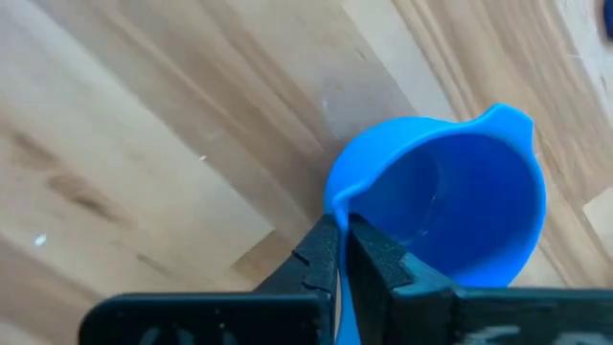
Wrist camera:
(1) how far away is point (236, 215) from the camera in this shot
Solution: About 154 mm.
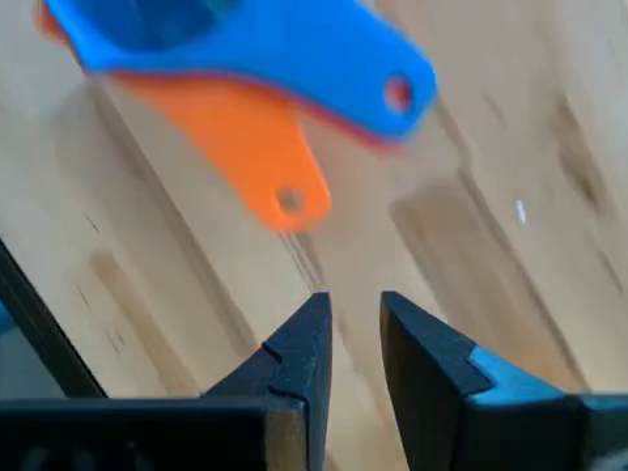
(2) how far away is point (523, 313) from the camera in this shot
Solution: About 199 mm.
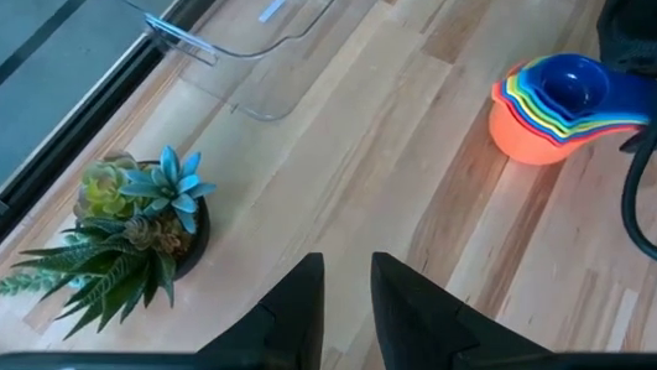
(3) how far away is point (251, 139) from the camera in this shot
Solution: About 392 mm.
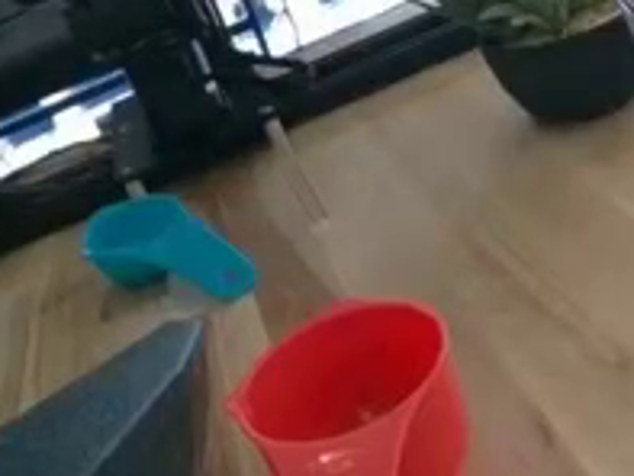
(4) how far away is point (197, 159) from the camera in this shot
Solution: About 757 mm.
